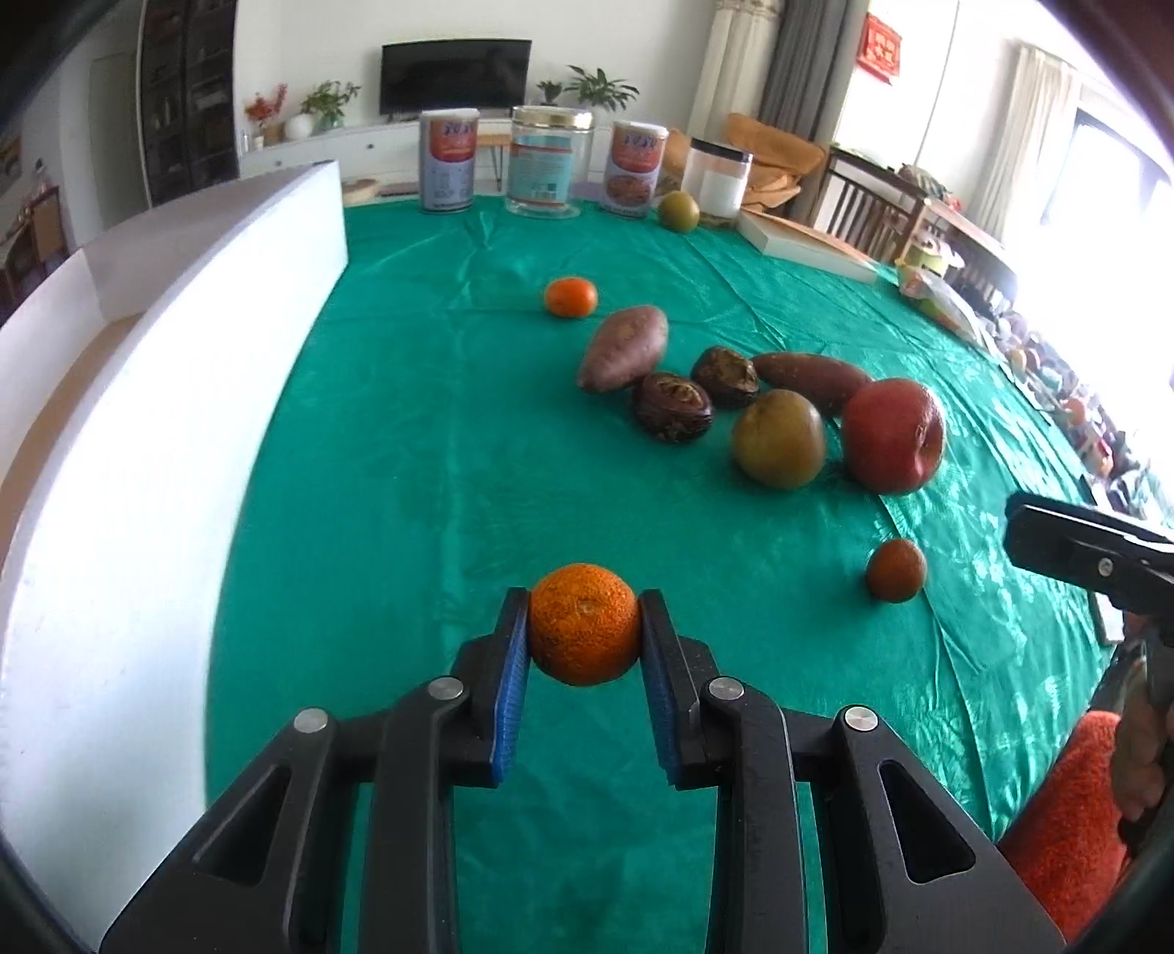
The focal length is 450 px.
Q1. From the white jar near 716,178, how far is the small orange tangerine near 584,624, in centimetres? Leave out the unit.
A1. 56.4

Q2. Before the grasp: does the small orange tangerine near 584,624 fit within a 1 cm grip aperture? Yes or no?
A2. no

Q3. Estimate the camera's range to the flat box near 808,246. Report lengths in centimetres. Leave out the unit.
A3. 47.0

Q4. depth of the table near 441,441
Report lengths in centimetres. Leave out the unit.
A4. 20.9

